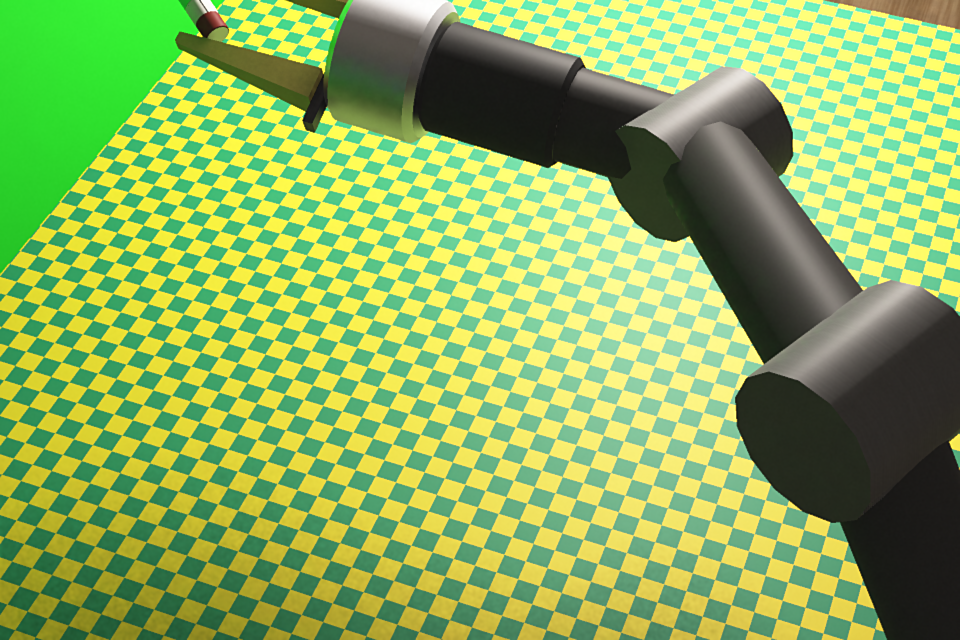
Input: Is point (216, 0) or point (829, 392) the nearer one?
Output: Point (829, 392).
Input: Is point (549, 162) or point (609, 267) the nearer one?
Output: Point (549, 162).
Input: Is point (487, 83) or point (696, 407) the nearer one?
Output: Point (487, 83).
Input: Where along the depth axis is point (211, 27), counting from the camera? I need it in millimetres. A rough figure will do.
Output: 888 mm.
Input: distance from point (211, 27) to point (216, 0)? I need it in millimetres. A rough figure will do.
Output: 364 mm.
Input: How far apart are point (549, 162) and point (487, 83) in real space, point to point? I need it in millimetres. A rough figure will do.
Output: 53 mm.
